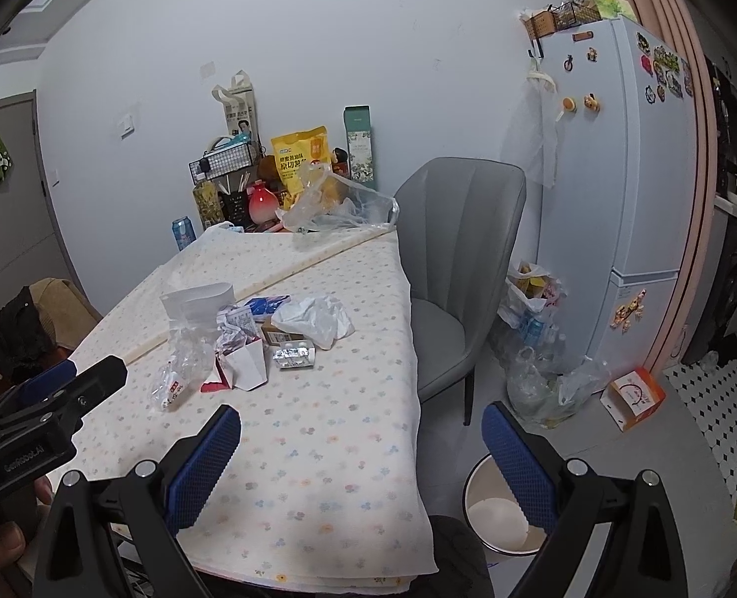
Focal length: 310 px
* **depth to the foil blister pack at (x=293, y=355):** 12.9 inches
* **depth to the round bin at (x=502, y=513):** 21.6 inches
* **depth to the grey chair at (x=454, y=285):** 34.5 inches
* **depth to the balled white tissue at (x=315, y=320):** 13.9 inches
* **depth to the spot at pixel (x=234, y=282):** 22.4 inches
